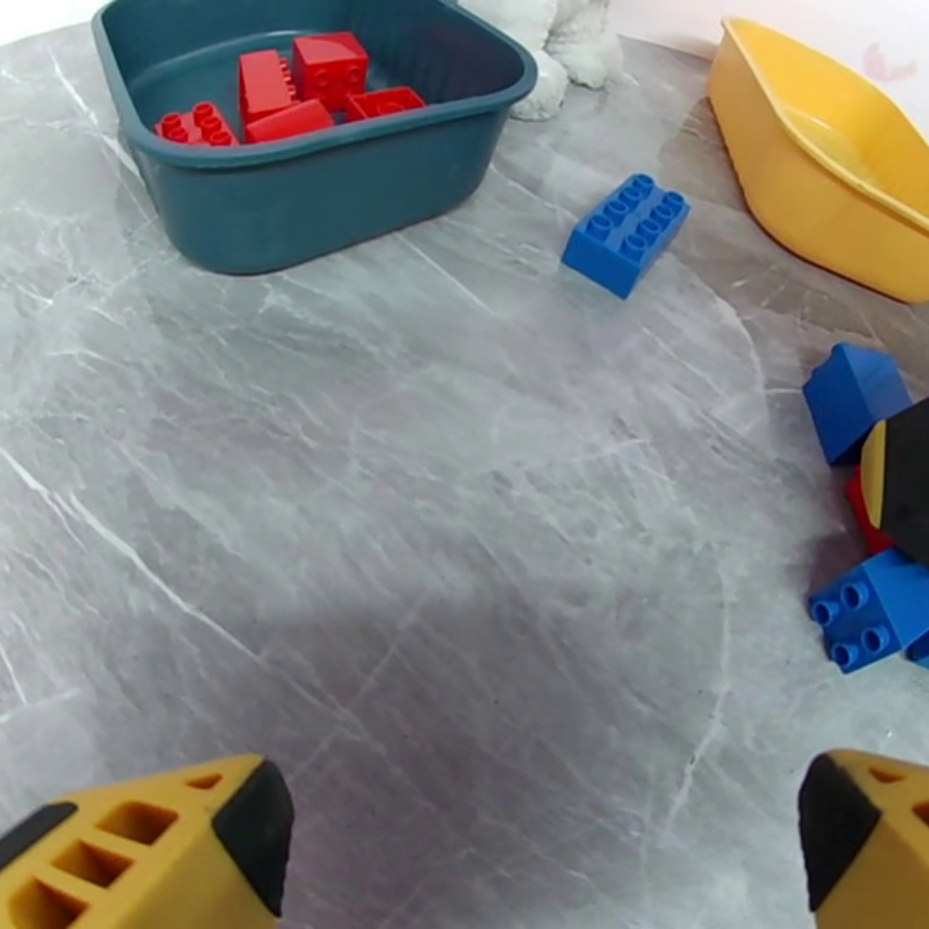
To come at the red lego at 327,63 from its side facing the gripper, should you approach it from its right or left, in the camera's view? right
Which way, leftward or rightward in the camera's view, must the studded blue brick at 615,243 be slid to knock into the red lego at 327,63? leftward
Does the studded blue brick at 615,243 appear somewhere other than left of the photo's centre? yes
Is the pixel column number of the yellow tub at 844,182 higher than that of the image's centre column? yes
Scanning the photo from top to bottom, do you reach the red lego at 327,63 after the studded blue brick at 615,243? no
